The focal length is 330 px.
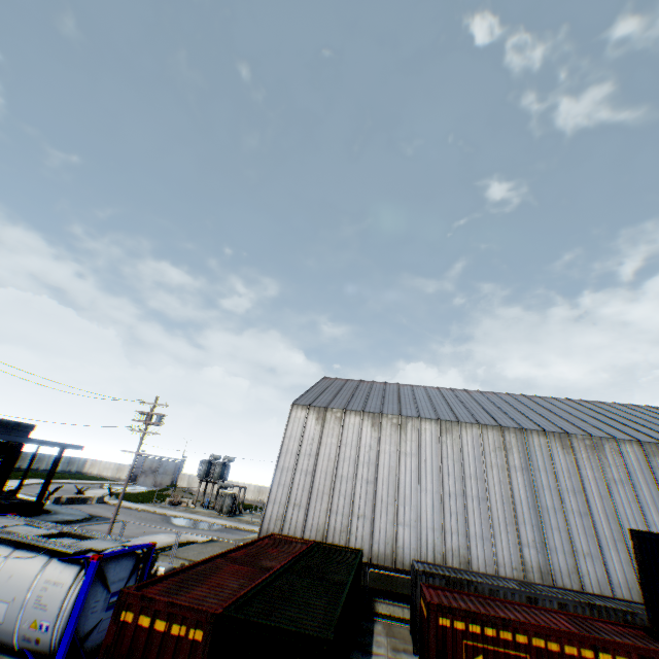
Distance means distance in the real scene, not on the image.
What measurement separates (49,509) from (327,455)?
29128 millimetres

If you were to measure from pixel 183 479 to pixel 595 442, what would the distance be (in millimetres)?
72161

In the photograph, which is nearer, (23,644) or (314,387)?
(23,644)

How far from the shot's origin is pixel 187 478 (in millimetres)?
69750

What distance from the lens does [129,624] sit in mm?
7707

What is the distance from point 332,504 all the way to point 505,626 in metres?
13.2

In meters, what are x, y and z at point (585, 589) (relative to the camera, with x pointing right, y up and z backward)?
(14.00, -14.23, -18.03)

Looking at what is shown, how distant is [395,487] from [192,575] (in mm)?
15312

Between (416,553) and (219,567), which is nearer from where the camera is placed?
(219,567)

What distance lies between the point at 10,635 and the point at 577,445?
29.5m

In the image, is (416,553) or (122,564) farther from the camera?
(416,553)

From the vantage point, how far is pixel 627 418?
92.0 feet

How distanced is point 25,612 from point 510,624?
14.7m

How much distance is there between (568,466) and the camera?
2189 cm

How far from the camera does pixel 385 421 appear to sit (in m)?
25.2

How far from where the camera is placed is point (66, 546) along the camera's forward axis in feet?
35.3

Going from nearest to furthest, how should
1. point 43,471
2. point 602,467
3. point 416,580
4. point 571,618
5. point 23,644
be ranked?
point 23,644 < point 571,618 < point 416,580 < point 602,467 < point 43,471

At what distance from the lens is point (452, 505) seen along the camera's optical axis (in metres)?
21.3

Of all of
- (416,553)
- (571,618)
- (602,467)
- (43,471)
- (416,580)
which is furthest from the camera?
(43,471)

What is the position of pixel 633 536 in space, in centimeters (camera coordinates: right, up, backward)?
(1094, -746, -1184)

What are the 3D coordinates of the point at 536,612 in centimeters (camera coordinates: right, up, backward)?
(734, -1000, -1166)

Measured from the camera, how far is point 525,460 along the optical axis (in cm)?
2242

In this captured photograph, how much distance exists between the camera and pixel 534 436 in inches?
920
